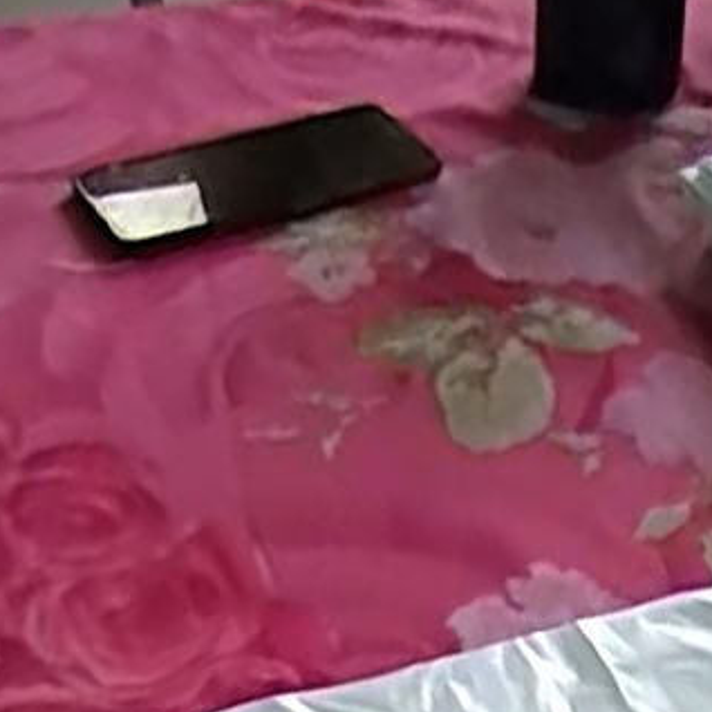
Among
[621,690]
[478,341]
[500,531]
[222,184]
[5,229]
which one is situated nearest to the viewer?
[621,690]

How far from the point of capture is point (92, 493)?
22.96 inches

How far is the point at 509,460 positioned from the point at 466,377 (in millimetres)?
46

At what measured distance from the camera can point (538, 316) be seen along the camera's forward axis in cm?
65.4

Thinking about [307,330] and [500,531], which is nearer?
[500,531]

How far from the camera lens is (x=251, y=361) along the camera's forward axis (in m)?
0.639

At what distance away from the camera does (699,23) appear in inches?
33.24

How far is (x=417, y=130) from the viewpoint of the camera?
0.794 meters

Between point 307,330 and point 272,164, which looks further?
point 272,164

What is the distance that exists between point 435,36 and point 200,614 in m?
0.413

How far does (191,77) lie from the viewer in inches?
32.16

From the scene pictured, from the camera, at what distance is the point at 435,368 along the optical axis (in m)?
0.634

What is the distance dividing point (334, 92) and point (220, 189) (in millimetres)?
74

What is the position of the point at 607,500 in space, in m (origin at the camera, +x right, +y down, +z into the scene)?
(0.091, 0.052, 0.574)

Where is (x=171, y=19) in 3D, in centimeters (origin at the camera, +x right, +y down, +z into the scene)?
(-9.4, -17.3, 83.0)

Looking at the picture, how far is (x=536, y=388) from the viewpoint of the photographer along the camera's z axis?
24.55 inches

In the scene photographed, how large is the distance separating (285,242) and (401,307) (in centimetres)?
6.3

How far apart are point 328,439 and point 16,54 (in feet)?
0.980

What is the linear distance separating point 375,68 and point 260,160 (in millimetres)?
85

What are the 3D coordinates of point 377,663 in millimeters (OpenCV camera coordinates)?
(7, 99, 519)

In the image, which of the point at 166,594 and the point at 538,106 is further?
the point at 538,106

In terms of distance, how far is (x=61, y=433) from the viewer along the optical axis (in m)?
0.609

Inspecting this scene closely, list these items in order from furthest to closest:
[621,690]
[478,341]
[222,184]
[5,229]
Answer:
[222,184], [5,229], [478,341], [621,690]
